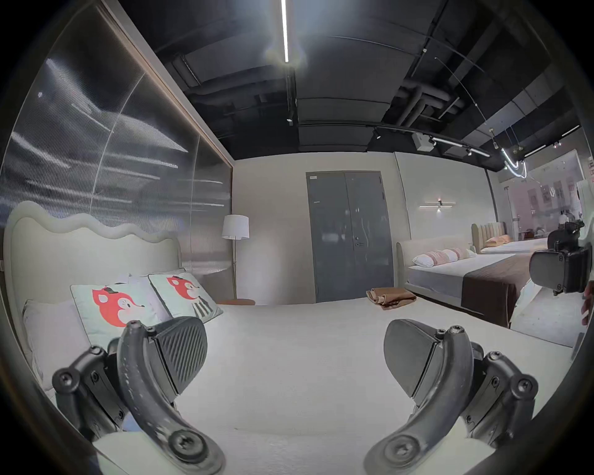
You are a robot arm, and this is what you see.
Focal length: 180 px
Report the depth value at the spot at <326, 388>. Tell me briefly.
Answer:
Somewhere near 0.38 metres.
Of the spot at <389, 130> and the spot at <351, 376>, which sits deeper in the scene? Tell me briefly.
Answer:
the spot at <389, 130>
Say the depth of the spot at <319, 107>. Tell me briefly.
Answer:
The depth is 1.97 metres.
